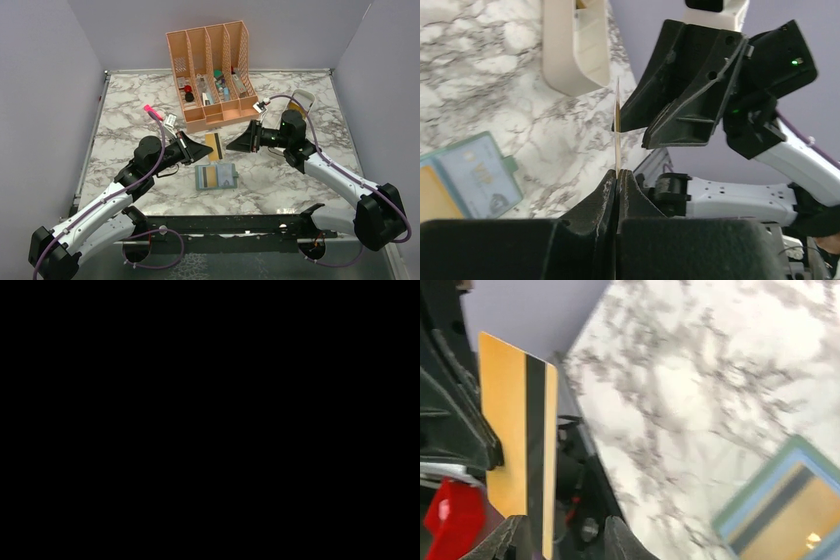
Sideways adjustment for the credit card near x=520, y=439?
1.8 centimetres left
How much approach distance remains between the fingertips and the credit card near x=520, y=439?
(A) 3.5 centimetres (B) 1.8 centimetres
A
